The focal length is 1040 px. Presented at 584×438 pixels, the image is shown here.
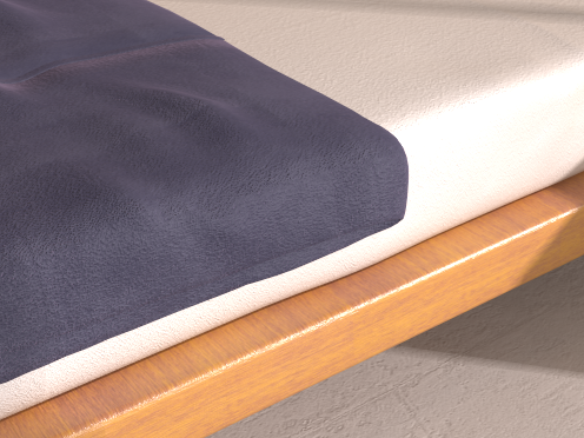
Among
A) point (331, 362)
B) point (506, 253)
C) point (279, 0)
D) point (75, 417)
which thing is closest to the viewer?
point (75, 417)

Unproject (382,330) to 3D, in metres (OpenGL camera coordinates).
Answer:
(0.16, -0.19, -1.80)

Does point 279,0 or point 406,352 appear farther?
point 279,0

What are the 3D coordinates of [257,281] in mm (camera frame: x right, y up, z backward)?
(-55, -101, -1678)

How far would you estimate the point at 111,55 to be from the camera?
201 cm

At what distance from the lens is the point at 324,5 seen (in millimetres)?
2275

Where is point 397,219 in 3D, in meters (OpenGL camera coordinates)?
(0.18, 0.00, -1.75)

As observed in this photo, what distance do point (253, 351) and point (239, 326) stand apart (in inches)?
2.7

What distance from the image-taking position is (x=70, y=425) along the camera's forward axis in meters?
1.52

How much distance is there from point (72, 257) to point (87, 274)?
0.11 feet

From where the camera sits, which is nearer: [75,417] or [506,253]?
[75,417]

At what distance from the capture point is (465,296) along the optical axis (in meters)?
1.90

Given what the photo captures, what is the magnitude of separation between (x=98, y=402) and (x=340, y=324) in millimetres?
419

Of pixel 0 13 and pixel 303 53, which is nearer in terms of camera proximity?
pixel 303 53

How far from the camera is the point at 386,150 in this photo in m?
1.70

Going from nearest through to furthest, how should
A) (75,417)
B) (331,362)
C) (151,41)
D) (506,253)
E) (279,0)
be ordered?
1. (75,417)
2. (331,362)
3. (506,253)
4. (151,41)
5. (279,0)

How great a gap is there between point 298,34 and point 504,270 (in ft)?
2.08

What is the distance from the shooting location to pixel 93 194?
1.50 m

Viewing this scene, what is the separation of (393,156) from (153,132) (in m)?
0.39

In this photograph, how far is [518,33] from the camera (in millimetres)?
2070

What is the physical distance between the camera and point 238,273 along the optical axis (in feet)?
5.31

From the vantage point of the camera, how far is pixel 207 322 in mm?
1661

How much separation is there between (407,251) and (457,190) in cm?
14
